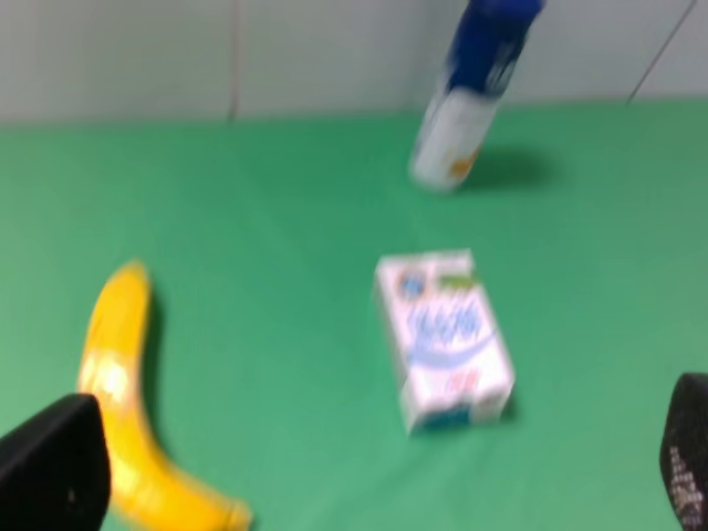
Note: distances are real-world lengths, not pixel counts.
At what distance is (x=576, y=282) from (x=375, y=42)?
0.23 m

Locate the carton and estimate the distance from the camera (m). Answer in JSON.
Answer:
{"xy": [445, 341], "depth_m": 0.394}

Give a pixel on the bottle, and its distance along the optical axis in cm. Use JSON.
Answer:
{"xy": [469, 95], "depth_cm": 44.6}

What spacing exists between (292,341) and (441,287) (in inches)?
3.92

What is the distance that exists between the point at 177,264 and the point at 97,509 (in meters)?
0.34

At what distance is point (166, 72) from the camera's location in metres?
0.47

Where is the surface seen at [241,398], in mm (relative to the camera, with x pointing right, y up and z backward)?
(-69, -76, -394)

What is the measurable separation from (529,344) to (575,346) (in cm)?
3.4

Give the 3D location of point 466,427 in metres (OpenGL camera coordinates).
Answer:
(0.065, -0.096, -0.411)

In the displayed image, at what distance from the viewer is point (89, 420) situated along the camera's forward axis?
4.28 inches

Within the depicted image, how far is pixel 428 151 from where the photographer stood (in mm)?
493

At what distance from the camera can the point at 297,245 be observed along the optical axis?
0.47 metres

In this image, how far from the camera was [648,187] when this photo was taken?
1.886 feet

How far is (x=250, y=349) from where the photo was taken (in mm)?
414

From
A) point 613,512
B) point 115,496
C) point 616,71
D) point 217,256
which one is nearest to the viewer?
point 115,496

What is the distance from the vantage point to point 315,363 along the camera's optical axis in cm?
41.7

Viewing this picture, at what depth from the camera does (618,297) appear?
49.7 centimetres

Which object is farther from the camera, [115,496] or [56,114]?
[56,114]

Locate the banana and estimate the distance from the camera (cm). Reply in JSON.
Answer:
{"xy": [131, 415], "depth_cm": 35.0}

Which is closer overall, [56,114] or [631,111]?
[56,114]
